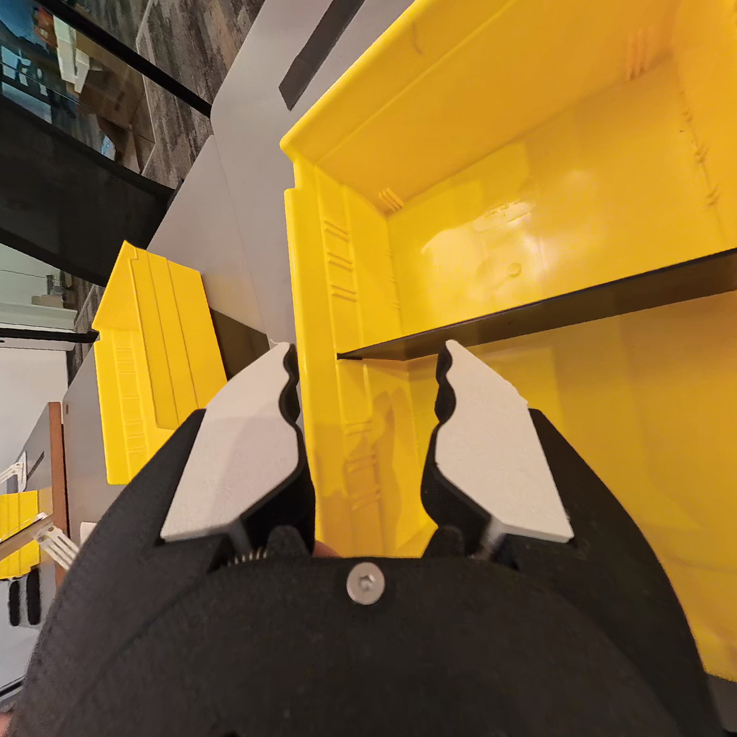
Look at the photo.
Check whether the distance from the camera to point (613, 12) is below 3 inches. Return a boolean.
false
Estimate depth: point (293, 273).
7.5 inches
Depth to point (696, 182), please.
6.2 inches
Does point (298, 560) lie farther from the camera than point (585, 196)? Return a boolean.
false
